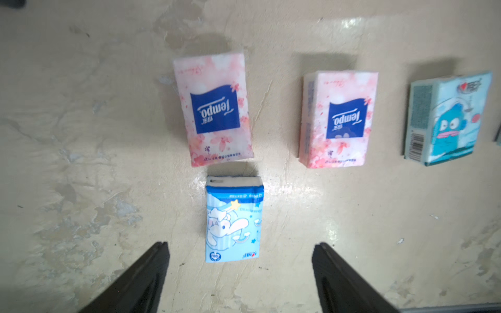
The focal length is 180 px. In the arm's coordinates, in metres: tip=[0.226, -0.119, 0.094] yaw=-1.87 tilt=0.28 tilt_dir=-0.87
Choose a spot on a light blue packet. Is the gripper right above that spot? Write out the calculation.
Light blue packet: at (233, 219)
Where the gripper would land: (233, 201)
Offset right in the picture ≈ 0.000 m
Offset up in the picture ≈ -0.016 m
Picture right, in the arm's axes = (cos(yaw), sin(yaw)) = (cos(-1.87), sin(-1.87)) = (-0.295, -0.956)
Picture up, in the arm's axes = (-sin(yaw), cos(yaw)) = (0.956, -0.295)
Move = offset right × picture right + offset up × picture up = 0.000 × (-0.295, -0.956) + (-0.016) × (0.956, -0.295) = (-0.015, 0.005) m
Target = tip + move = (0.226, -0.119) + (-0.015, 0.005) = (0.211, -0.114) m
Length of the move = √((-0.015)² + 0.005²) = 0.016 m
Lined up (within 0.02 m)? 0.016 < 0.02, so yes
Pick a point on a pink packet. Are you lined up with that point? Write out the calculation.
Pink packet: at (215, 108)
Where the gripper would land: (233, 201)
Offset right in the picture ≈ -0.012 m
Offset up in the picture ≈ 0.070 m
Picture right, in the arm's axes = (cos(yaw), sin(yaw)) = (cos(-1.87), sin(-1.87)) = (-0.295, -0.956)
Picture up, in the arm's axes = (-sin(yaw), cos(yaw)) = (0.956, -0.295)
Move = offset right × picture right + offset up × picture up = -0.012 × (-0.295, -0.956) + 0.070 × (0.956, -0.295) = (0.070, -0.009) m
Target = tip + move = (0.226, -0.119) + (0.070, -0.009) = (0.296, -0.128) m
Length of the move = √(0.070² + (-0.009)²) = 0.071 m
Lined up (within 0.02 m)? 0.071 ≥ 0.02, so no
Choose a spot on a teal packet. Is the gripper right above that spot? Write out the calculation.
Teal packet: at (447, 116)
Where the gripper would land: (233, 201)
Offset right in the picture ≈ 0.183 m
Offset up in the picture ≈ 0.062 m
Picture right, in the arm's axes = (cos(yaw), sin(yaw)) = (cos(-1.87), sin(-1.87)) = (-0.295, -0.956)
Picture up, in the arm's axes = (-sin(yaw), cos(yaw)) = (0.956, -0.295)
Move = offset right × picture right + offset up × picture up = 0.183 × (-0.295, -0.956) + 0.062 × (0.956, -0.295) = (0.005, -0.193) m
Target = tip + move = (0.226, -0.119) + (0.005, -0.193) = (0.231, -0.312) m
Length of the move = √(0.005² + (-0.193)²) = 0.193 m
Lined up (within 0.02 m)? 0.193 ≥ 0.02, so no
